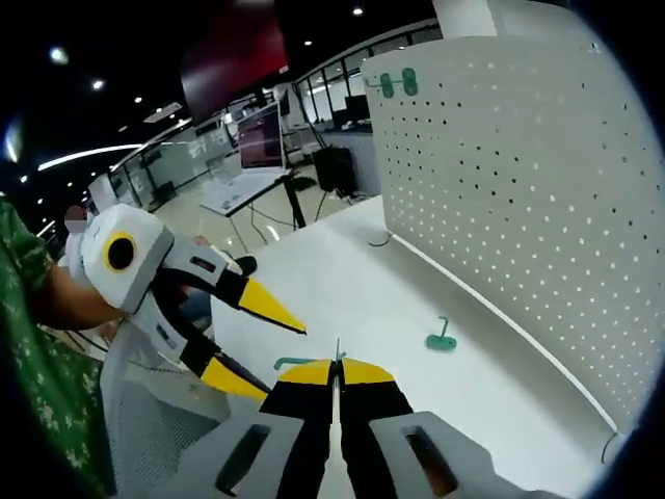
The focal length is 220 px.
Depth of the table seen at (352, 301) from the viewer? Answer in a sentence.
The camera is separated from the table seen at (352, 301) by 14.2 in.
